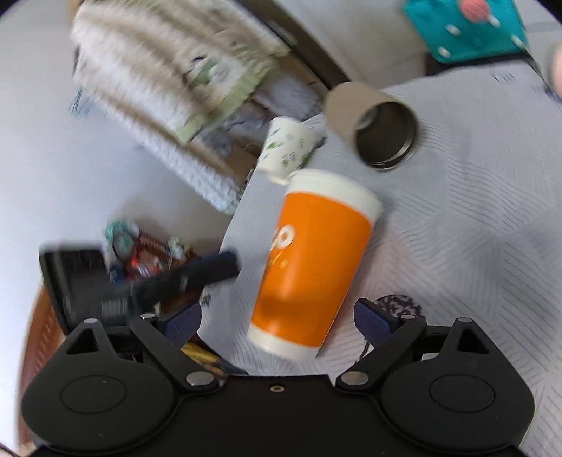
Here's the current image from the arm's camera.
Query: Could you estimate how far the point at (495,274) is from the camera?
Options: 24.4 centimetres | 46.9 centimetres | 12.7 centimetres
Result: 12.7 centimetres
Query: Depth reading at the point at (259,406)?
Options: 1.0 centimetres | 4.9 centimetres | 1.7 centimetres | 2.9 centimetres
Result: 4.9 centimetres
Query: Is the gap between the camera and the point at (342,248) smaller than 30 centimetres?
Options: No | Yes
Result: Yes
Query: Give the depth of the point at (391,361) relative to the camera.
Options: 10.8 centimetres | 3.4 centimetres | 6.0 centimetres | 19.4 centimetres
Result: 6.0 centimetres
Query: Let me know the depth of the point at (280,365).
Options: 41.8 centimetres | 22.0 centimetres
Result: 22.0 centimetres
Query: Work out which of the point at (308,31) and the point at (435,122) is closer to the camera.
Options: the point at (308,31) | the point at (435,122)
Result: the point at (435,122)
